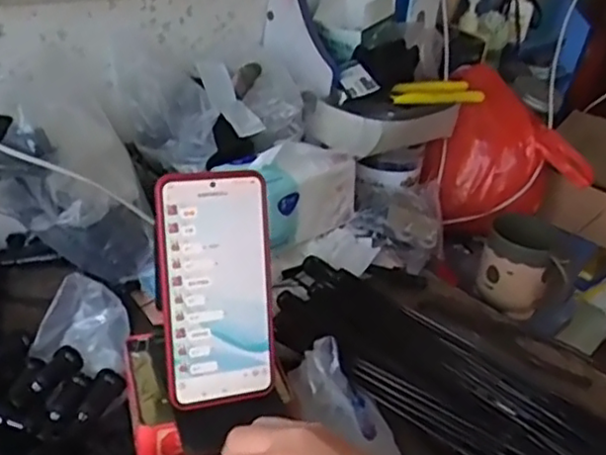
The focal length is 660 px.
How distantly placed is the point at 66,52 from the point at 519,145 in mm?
588

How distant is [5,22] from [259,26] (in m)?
0.342

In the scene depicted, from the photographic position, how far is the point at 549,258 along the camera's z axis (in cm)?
74.7

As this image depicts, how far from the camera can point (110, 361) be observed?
540 millimetres

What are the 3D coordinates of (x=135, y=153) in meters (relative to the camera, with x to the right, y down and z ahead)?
(-0.185, -0.081, 0.720)

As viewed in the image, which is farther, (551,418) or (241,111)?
(241,111)

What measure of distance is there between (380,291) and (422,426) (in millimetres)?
176

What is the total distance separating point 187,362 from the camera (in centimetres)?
45.6

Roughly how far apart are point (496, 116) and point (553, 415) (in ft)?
1.556

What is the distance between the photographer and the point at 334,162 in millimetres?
727

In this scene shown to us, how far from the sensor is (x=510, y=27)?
122.4cm

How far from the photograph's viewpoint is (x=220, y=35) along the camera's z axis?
2.661ft

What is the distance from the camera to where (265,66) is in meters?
0.780

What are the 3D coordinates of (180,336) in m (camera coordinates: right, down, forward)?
(-0.085, 0.076, 0.453)

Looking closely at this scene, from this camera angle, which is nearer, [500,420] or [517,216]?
[500,420]

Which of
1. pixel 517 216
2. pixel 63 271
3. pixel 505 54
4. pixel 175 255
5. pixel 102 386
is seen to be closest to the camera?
pixel 175 255

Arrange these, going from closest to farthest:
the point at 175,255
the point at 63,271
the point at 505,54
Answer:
the point at 175,255 → the point at 63,271 → the point at 505,54

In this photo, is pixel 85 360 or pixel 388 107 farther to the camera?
pixel 388 107

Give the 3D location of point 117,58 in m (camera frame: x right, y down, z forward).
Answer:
(-0.210, -0.190, 0.734)

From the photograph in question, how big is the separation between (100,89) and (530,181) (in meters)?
0.573

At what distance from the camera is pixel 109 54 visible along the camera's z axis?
2.389 ft

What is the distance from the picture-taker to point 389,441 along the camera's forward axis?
1.643 feet

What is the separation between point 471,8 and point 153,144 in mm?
685
